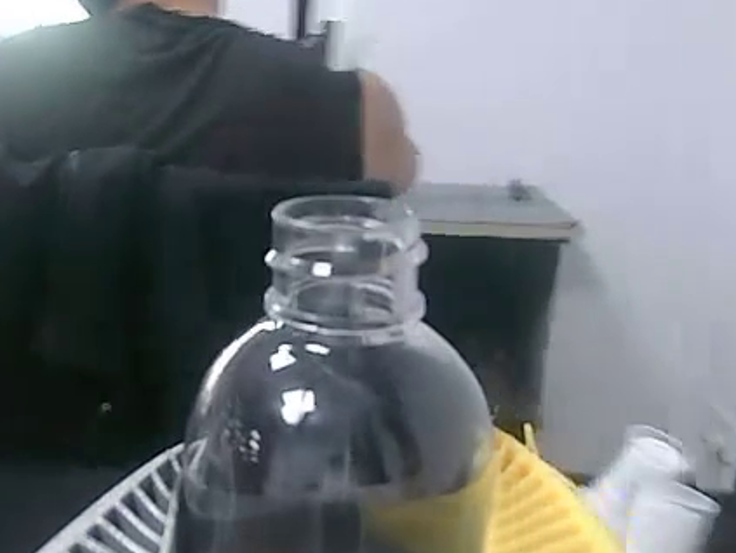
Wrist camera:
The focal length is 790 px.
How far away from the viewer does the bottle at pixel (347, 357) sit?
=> Close to 99 millimeters.
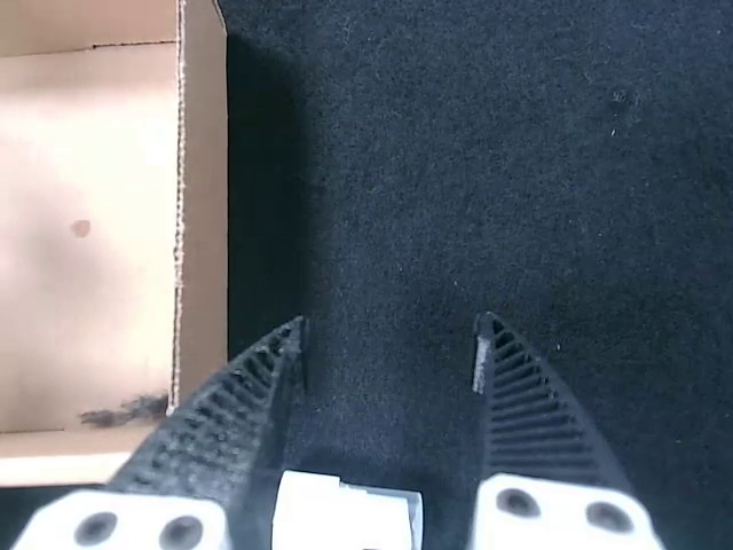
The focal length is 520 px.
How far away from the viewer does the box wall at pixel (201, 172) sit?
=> Close to 150 millimeters.
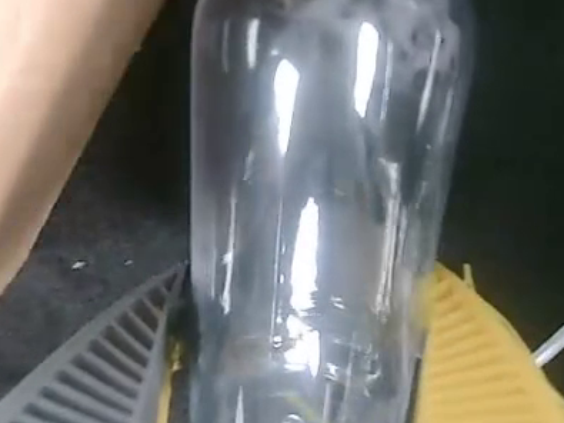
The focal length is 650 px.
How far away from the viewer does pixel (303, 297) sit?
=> Close to 104 millimeters.
